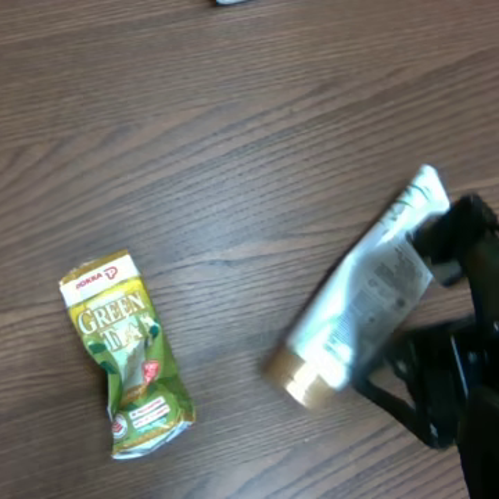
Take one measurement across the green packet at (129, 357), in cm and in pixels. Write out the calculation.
Actual size ≈ 12.7 cm
Edges: (99, 259), (157, 446)
Size in pixels = √((157 − 99)² + (446 − 259)²) = 196 px
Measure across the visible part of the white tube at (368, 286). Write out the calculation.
Actual size ≈ 6.6 cm
Edges: (340, 263), (404, 316)
Size in pixels = √((404 − 340)² + (316 − 263)²) = 83 px
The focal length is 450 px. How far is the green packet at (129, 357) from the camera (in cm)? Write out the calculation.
Depth = focal length × actual size / size in pixels = 450 × 12.7 / 196 = 29.2 cm
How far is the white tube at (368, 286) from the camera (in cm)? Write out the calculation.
Depth = focal length × actual size / size in pixels = 450 × 6.6 / 83 = 35.8 cm
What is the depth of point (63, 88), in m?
0.365
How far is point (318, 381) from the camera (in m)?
0.328
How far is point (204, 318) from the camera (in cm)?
35.3
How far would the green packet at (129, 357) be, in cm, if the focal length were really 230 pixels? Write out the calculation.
Depth = focal length × actual size / size in pixels = 230 × 12.7 / 196 = 14.9 cm
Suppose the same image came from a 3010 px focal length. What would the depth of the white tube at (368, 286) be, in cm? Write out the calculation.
Depth = focal length × actual size / size in pixels = 3010 × 6.6 / 83 = 239.3 cm
